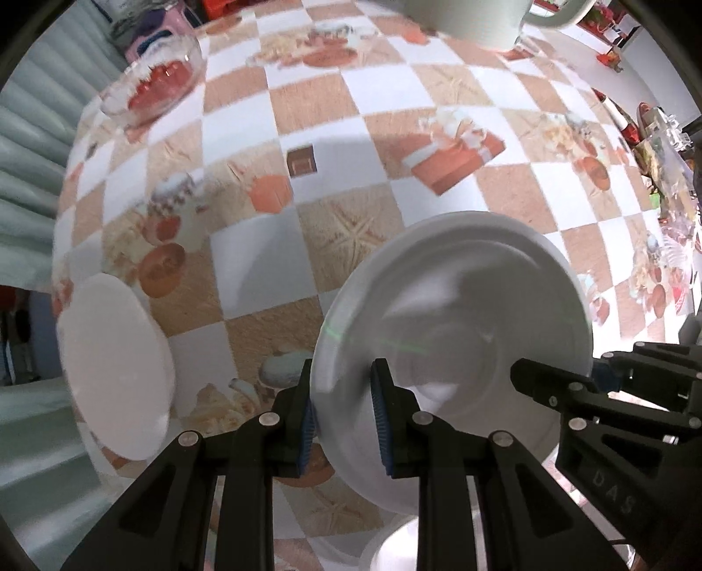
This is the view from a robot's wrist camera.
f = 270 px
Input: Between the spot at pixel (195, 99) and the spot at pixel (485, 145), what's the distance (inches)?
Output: 10.8
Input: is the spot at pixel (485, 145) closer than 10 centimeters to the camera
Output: No
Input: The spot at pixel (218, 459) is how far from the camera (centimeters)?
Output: 6.1
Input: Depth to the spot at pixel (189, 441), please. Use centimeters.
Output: 6.0
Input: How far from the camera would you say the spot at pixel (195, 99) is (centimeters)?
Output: 18.2
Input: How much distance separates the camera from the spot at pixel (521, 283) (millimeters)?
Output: 106
